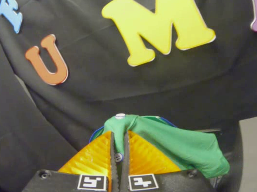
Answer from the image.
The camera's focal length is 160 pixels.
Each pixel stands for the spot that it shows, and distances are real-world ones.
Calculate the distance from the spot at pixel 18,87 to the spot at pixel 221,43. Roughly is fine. 115 centimeters
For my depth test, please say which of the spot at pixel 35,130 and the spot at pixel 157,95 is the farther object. The spot at pixel 35,130
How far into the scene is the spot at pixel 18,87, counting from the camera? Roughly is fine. 84 centimeters
